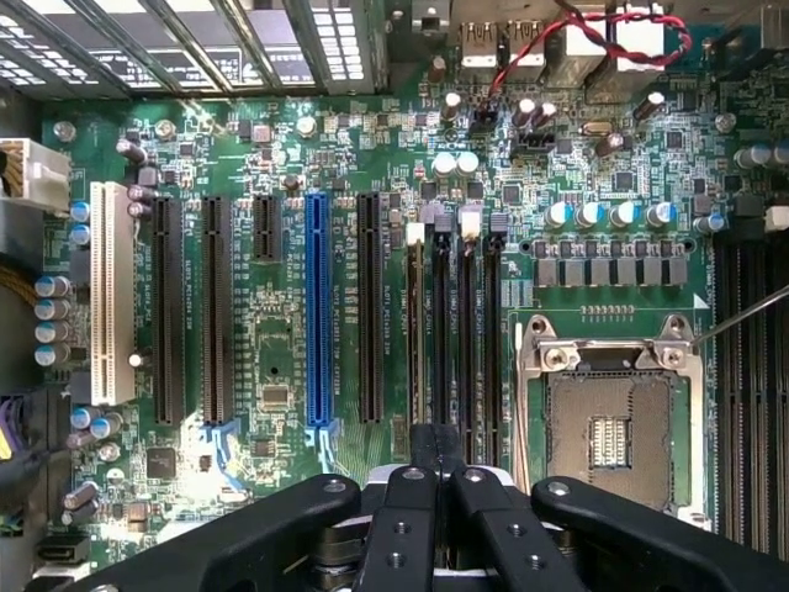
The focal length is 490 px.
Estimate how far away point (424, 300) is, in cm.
19.3
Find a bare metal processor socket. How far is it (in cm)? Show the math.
Position in the image: (607, 426)
Edge pixels: (546, 418), (701, 416)
Apparent size = sqrt((701 - 546)**2 + (418 - 416)**2) = 155 px
True size ~ 6.3 cm
Distance from the camera = focal length * true size / apparent size = 490 * 6.3 / 155 = 19.9 cm
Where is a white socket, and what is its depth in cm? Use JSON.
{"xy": [109, 296], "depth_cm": 18.2}
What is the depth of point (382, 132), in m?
0.195
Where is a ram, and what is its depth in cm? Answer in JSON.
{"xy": [414, 316], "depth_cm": 18.9}
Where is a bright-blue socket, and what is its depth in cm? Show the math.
Position in the image: (318, 308)
Edge pixels: (317, 193), (320, 427)
Apparent size = sqrt((320 - 317)**2 + (427 - 193)**2) = 234 px
True size ~ 8.9 cm
Distance from the camera = focal length * true size / apparent size = 490 * 8.9 / 234 = 18.6 cm
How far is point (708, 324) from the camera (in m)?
0.193
